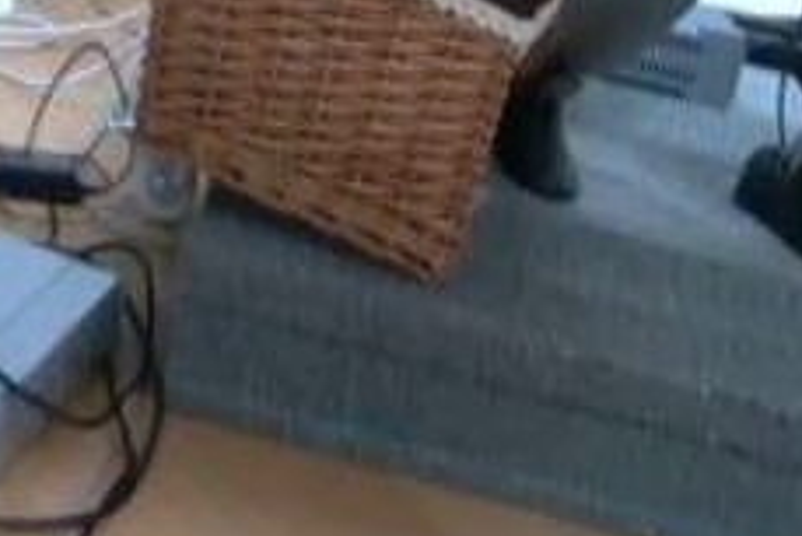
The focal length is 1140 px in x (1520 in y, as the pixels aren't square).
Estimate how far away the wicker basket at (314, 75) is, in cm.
89.9
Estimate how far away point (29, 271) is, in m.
1.00
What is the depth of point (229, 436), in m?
0.96
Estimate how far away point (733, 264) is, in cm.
111.1
